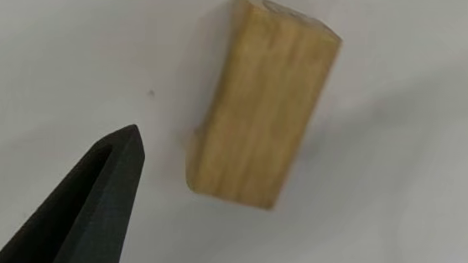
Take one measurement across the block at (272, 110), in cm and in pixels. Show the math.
Actual size ~ 2.9 cm
Endpoints: (215, 90), (308, 123)
Apparent size = sqrt((308 - 215)**2 + (123 - 90)**2) = 99 px
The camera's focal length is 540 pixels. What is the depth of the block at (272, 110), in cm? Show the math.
Distance from the camera = focal length * actual size / apparent size = 540 * 2.9 / 99 = 15.8 cm
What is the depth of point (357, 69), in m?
0.20
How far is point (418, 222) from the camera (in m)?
0.23
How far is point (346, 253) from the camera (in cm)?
23.1
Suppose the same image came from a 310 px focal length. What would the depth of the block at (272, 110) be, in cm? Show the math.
Distance from the camera = focal length * actual size / apparent size = 310 * 2.9 / 99 = 9.1 cm
